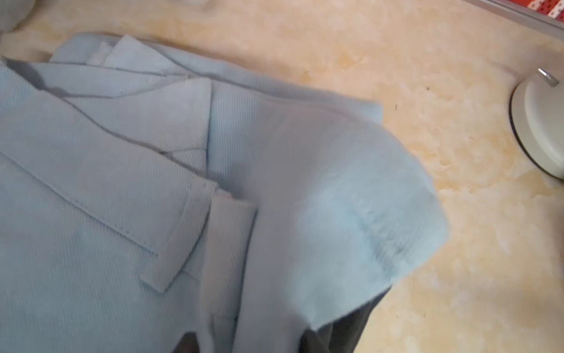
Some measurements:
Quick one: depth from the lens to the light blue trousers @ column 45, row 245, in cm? Roughly 13.4 cm
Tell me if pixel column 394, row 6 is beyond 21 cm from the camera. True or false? True
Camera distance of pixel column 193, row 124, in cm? Roughly 17.7 cm
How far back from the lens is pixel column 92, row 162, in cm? Roughly 15.3 cm
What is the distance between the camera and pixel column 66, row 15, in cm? Roughly 20.9 cm
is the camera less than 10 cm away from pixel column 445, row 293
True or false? False
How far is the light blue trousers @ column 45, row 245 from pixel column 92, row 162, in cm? Roughly 5.1 cm
